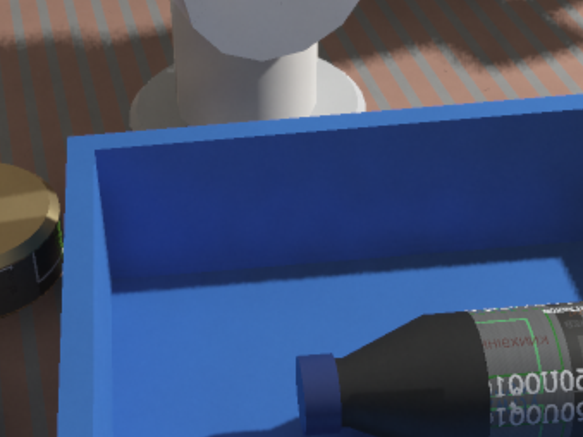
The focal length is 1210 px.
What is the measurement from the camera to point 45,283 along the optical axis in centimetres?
53.8

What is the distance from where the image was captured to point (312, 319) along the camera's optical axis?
52.9 centimetres

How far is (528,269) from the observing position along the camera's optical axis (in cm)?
55.5

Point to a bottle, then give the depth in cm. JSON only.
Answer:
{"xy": [544, 377], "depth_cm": 43.8}

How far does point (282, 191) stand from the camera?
20.94 inches

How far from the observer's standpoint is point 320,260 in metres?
0.56

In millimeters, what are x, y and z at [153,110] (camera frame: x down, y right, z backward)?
(-54, -68, -603)

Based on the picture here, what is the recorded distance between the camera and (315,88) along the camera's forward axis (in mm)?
600

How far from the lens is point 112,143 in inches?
20.05

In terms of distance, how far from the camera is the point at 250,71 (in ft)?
1.83
